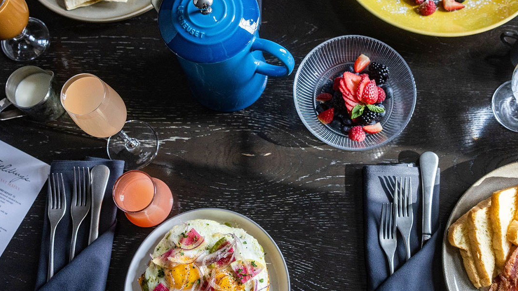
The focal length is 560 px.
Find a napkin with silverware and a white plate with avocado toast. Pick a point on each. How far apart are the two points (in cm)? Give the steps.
Napkin with silverware: pixel (74, 278), depth ≈ 67.8 cm
White plate with avocado toast: pixel (167, 277), depth ≈ 64.8 cm
Offset in the image plane ≈ 12.0 cm
Depth offset = 67.8 - 64.8 = 3.0 cm
Total distance = √(offset in the image plane² + depth offset²) = √(12.0² + 3.0²) = 12.4 cm
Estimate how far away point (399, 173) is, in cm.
71.9
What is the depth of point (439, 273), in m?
0.683
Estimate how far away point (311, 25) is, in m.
0.793
